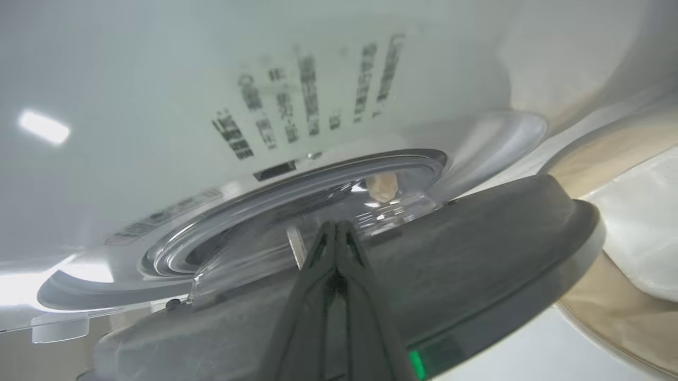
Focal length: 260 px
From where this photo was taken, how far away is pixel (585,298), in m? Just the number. 0.351
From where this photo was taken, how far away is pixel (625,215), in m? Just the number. 0.325
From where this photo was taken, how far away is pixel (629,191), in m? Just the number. 0.315
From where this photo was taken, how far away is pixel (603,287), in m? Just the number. 0.352
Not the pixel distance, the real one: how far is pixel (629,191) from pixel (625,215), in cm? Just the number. 3.4
